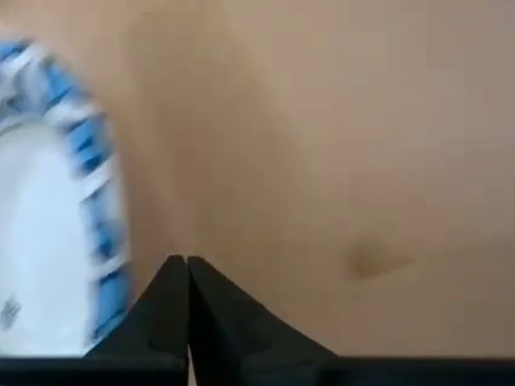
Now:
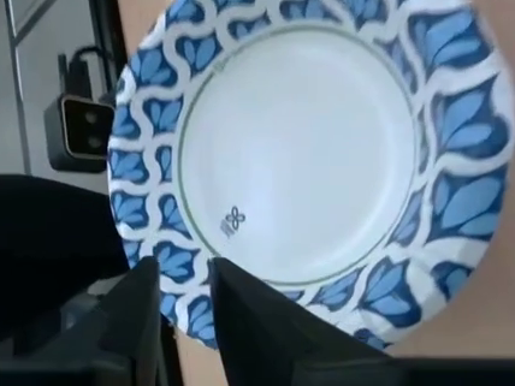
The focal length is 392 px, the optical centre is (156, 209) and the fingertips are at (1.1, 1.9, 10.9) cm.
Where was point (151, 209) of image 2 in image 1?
out of view
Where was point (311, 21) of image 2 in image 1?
[36, 115]
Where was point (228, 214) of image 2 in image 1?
[5, 305]
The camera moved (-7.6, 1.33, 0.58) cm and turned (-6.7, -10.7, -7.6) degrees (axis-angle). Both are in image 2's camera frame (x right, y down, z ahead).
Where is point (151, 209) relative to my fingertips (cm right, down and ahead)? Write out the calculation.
Same point in image 1: out of view, so can't triangulate
Depth by eye ≈ 19.9 cm
Right of the camera = (x − centre x) × depth / focal length = (151 − 156) × 19.9 / 392 = -0.3 cm
Down from the camera = (y − centre y) × depth / focal length = (209 − 209) × 19.9 / 392 = 0.0 cm
Offset = (right, down, depth) − fingertips = (-0.3, 0.0, 19.9) − (1.1, 1.9, 10.9) = (-1.4, -1.9, 9.0) cm
Between the fingers? no
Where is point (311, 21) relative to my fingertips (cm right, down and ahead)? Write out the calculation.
Same point in image 1: (36, 115)
Lens distortion: small
Without the rotation = (36, 115) rotated by (6.7, 10.7, 7.6) degrees = (126, 59)
Parallax in x = 126 − 311 = -185 px
Pixels from centre = 126 − 156 = -30 px
Depth = (focal length × move right − pixels from centre × move ahead) / parallax = (392 × (-7.6) − (-30) × 0.58) / (-185) = (-2979.2 − (-17.4)) / (-185) = -2961.8 / (-185) = 16.0 cm
Right of the camera = (x − centre x) × depth / focal length = (311 − 156) × 16.0 / 392 = 6.3 cm
Down from the camera = (y − centre y) × depth / focal length = (21 − 209) × 16.0 / 392 = -7.7 cm
Offset = (right, down, depth) − fingertips = (6.3, -7.7, 16.0) − (1.1, 1.9, 10.9) = (5.2, -9.6, 5.1) cm
Between the fingers? no
